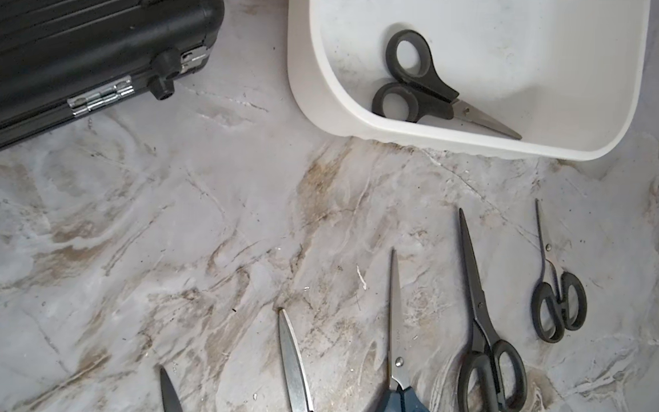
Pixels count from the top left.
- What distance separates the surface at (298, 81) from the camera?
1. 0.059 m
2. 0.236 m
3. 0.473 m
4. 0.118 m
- 2. 0.236 m
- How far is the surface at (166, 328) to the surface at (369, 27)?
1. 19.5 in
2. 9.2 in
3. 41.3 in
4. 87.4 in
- 2. 9.2 in
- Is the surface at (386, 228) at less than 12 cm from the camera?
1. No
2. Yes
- 1. No
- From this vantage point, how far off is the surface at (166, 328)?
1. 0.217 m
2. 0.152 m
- 1. 0.217 m
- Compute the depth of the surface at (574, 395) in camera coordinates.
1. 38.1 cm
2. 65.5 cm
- 1. 38.1 cm
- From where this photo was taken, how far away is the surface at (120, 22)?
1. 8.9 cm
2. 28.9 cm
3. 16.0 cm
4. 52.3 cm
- 3. 16.0 cm
